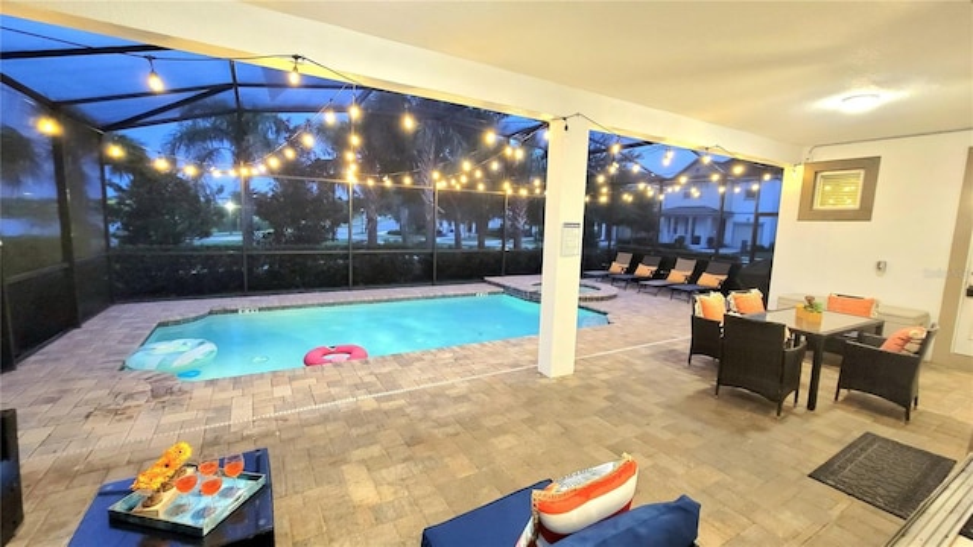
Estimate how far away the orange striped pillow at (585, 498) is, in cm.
121.2
